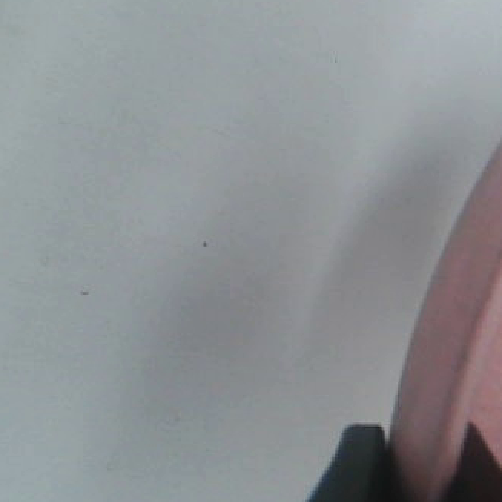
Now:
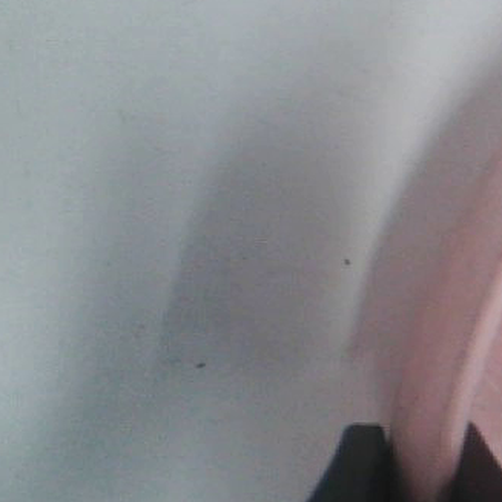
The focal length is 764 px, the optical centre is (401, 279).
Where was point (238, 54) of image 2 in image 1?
[135, 95]
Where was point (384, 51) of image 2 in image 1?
[237, 110]
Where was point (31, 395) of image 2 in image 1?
out of view
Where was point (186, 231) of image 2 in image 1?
[81, 195]
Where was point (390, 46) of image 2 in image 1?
[241, 108]
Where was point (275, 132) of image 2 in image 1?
[152, 146]
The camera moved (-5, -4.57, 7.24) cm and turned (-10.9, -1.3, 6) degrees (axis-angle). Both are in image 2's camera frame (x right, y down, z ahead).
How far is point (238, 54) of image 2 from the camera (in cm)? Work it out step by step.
Match in image 1: (135, 95)
Lens distortion: small
With the camera's turn undone = (135, 95) rotated by (10.9, 1.3, -6) degrees = (112, -35)
Parallax in x = 112 − 238 = -126 px
Pixels from centre = 112 − 401 = -289 px
Depth = (focal length × move right − pixels from centre × move ahead) ÷ parallax = (764 × (-5) − (-289) × 7.24) ÷ (-126) = (-3820 − (-2092.36)) ÷ (-126) = -1727.64 ÷ (-126) = 13.7 cm
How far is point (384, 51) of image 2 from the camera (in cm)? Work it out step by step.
Match in image 1: (237, 110)
Lens distortion: small
With the camera's turn undone = (237, 110) rotated by (10.9, 1.3, -6) degrees = (220, -31)
Parallax in x = 220 − 384 = -164 px
Pixels from centre = 220 − 401 = -181 px
Depth = (focal length × move right − pixels from centre × move ahead) ÷ parallax = (764 × (-5) − (-181) × 7.24) ÷ (-164) = (-3820 − (-1310.44)) ÷ (-164) = -2509.56 ÷ (-164) = 15.3 cm
